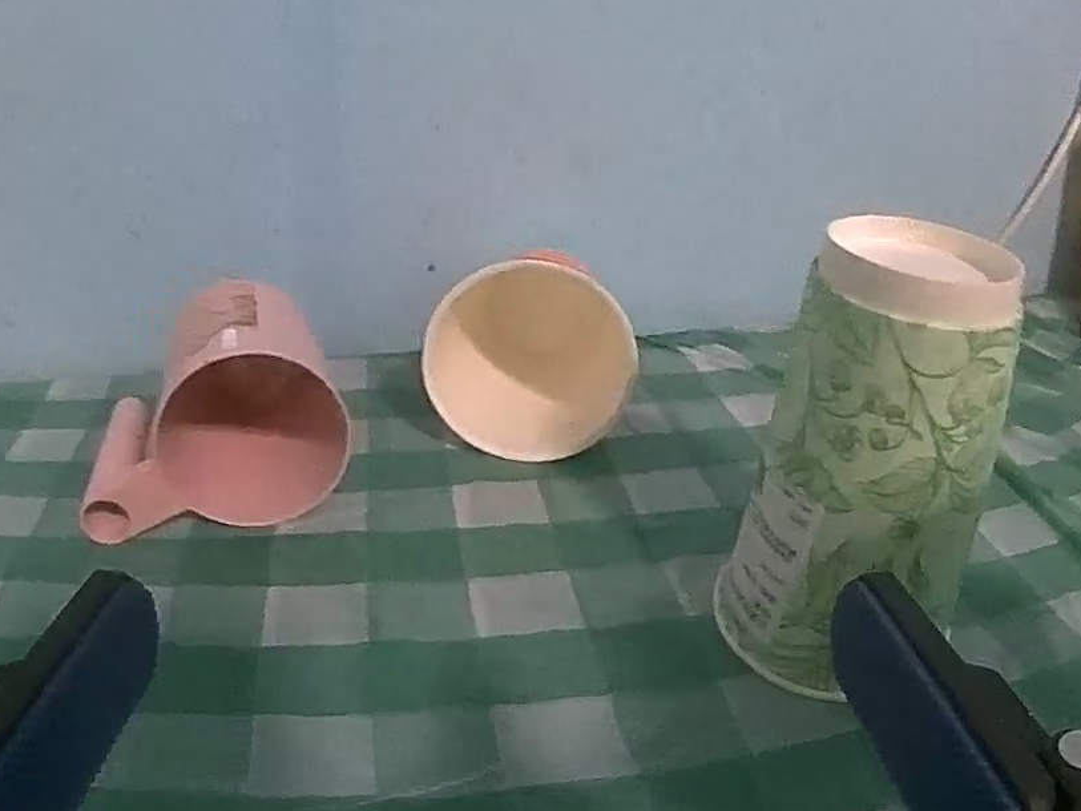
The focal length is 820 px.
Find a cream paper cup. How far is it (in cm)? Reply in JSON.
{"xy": [529, 360], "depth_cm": 37.8}
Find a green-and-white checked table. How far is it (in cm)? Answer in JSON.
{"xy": [443, 773], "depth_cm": 20.0}
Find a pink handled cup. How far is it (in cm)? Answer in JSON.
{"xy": [243, 414], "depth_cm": 35.9}
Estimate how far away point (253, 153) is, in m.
0.390
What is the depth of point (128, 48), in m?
0.356
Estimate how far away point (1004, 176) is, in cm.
48.5
